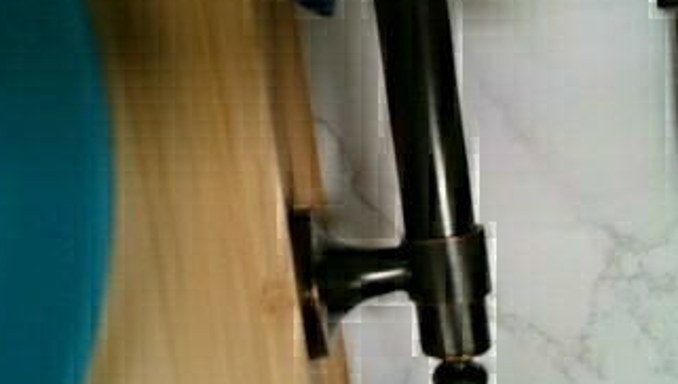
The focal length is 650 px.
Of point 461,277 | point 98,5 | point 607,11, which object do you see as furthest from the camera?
point 607,11

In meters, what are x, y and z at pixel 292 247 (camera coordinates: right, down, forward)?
(-0.010, 0.013, 0.147)

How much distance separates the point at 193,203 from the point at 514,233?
169 mm

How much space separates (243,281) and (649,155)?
0.654 ft

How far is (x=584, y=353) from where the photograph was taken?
27.9cm

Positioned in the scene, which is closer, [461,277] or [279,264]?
[279,264]

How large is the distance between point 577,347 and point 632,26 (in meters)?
0.137

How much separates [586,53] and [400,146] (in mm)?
125

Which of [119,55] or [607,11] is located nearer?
[119,55]

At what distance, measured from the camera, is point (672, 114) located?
0.268 m

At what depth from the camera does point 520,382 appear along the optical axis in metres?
0.281

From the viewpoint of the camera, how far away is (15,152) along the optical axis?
0.134 meters

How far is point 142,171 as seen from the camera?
144mm

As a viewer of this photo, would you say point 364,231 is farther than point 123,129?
Yes

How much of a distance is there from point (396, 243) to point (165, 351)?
14.4cm

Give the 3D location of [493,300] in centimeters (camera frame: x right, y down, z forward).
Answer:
(6.6, 4.7, 27.8)

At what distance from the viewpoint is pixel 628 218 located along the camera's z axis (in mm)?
273

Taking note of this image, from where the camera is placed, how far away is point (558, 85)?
269mm

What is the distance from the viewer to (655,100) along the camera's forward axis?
10.53 inches

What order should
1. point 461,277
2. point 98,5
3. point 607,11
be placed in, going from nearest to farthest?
point 98,5
point 461,277
point 607,11

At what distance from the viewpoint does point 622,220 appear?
0.896 feet

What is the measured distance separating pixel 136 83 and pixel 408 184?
0.265 ft

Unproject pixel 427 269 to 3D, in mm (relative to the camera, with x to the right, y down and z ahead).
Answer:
(25, 22, 186)
